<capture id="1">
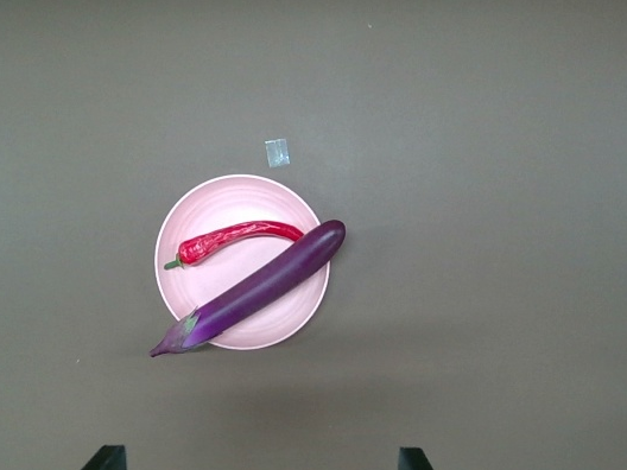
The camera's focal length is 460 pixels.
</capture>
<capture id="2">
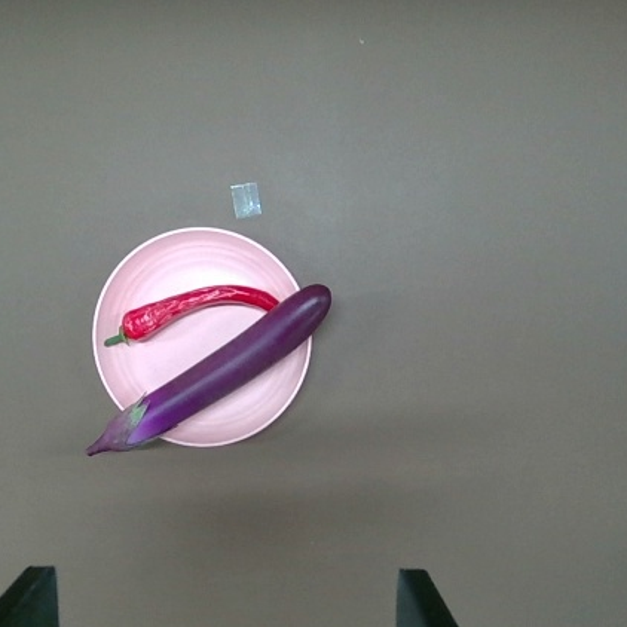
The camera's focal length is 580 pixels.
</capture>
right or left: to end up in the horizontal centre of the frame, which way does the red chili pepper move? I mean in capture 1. Right
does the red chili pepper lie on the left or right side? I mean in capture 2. Left
